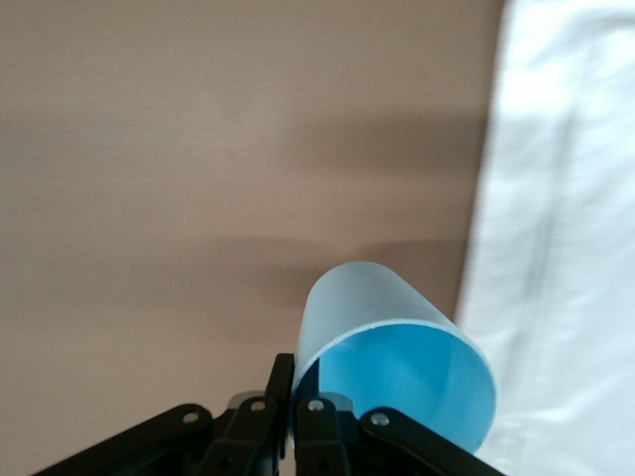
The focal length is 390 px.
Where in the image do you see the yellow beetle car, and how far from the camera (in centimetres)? no yellow beetle car in view
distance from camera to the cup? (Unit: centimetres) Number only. 21.5
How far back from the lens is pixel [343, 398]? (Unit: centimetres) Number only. 13.1
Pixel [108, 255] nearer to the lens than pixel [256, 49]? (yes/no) no
